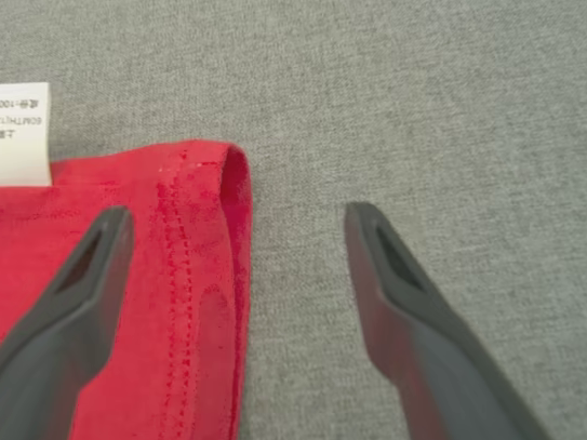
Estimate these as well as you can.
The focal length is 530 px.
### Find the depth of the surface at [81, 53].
It's roughly 18.7 cm from the lens.

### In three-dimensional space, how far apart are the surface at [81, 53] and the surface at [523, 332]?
I'd say 16.8 cm.

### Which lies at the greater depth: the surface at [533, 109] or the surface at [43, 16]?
That's the surface at [43, 16].

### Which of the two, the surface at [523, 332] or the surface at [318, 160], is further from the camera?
I'd go with the surface at [318, 160].

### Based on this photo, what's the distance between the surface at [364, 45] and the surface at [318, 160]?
My estimate is 4.5 cm.

